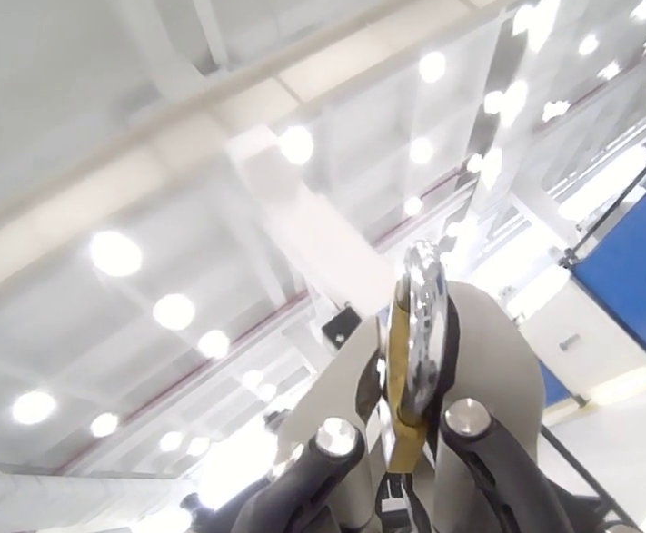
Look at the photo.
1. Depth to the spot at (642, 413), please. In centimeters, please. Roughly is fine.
258 centimeters.
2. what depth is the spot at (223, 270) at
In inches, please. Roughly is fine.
177 inches.
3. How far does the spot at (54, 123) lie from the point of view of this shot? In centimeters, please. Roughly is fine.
297 centimeters.
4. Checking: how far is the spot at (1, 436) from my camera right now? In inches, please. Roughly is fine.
161 inches.
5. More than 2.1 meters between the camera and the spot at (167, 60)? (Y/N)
Y.
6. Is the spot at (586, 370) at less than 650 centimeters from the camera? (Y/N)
Y.
